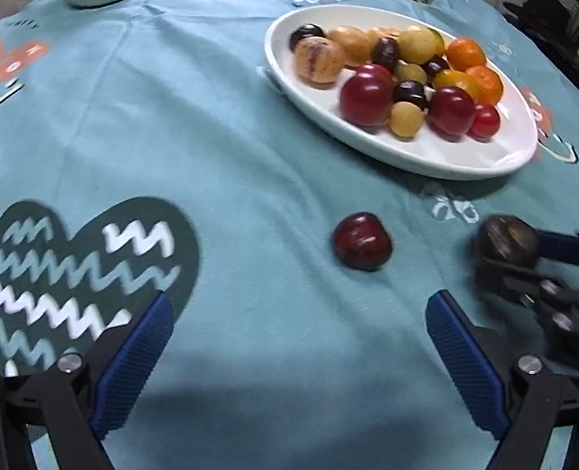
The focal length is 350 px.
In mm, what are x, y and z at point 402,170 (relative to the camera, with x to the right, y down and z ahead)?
(78, -44, 226)

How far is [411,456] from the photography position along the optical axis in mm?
131

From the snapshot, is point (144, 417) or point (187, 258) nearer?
point (144, 417)

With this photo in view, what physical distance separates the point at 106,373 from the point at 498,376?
9.7 centimetres

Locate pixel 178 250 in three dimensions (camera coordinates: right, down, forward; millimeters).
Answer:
(-59, 9, 177)

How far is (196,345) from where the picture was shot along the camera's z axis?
0.151m

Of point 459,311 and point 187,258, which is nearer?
point 459,311

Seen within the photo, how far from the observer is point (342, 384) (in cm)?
14.9

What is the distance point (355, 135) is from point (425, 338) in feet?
0.401

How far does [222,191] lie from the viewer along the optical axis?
0.659 feet

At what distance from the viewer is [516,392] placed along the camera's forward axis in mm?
66

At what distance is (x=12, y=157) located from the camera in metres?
0.189

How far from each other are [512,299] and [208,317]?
0.494ft

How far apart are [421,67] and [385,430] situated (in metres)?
0.296

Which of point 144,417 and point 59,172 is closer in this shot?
point 144,417

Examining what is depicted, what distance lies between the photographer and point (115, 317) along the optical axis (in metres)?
0.151

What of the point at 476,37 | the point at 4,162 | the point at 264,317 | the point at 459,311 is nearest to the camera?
the point at 459,311

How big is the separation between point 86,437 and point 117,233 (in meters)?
0.142

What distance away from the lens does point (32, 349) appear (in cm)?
13.3

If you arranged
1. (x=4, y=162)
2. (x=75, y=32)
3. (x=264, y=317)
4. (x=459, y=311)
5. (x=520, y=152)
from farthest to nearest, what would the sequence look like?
(x=75, y=32) > (x=520, y=152) > (x=4, y=162) > (x=264, y=317) > (x=459, y=311)

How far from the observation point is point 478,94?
10.43 inches

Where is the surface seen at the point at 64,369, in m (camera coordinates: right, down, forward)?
(-0.057, 0.036, 0.070)

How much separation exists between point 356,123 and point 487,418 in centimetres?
20.7
